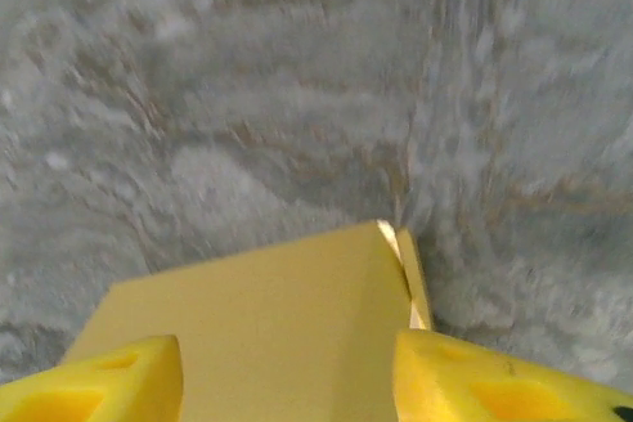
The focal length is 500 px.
the 3d offset from hand to the box at (268, 359) in hand frame
Give it in centimeters. Leave out the unit. Positive means right and up and forward. -0.6, -7.6, +7.2
